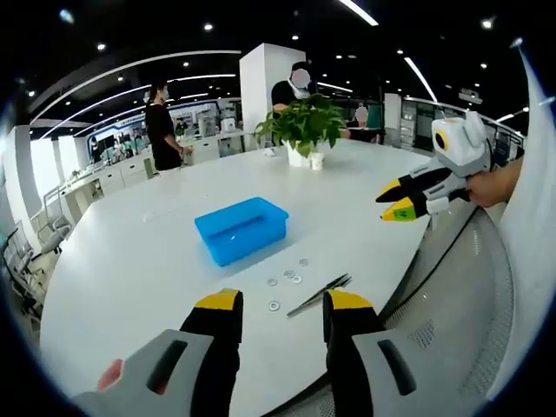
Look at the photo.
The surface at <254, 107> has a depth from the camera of 311 cm.
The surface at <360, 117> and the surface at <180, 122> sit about 506 cm from each other.
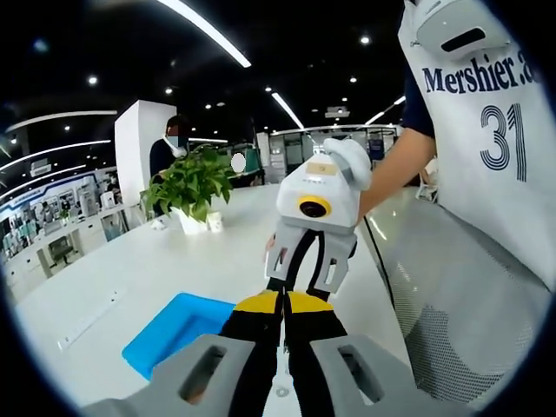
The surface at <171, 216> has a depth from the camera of 104 cm.
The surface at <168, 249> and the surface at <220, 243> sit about 20 cm from each other.
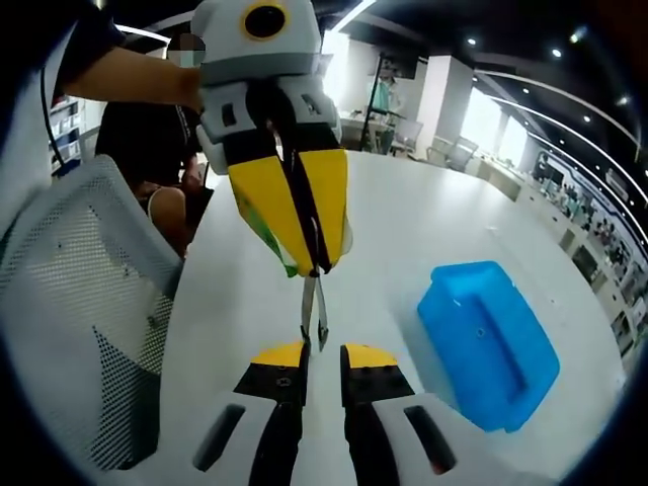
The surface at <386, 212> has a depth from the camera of 36 cm.
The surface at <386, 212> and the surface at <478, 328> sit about 24 cm from each other.
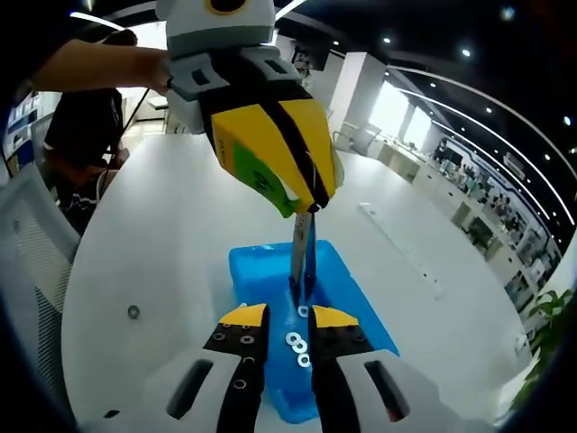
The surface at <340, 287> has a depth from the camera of 20 cm.
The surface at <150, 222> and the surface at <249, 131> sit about 26 cm from each other.
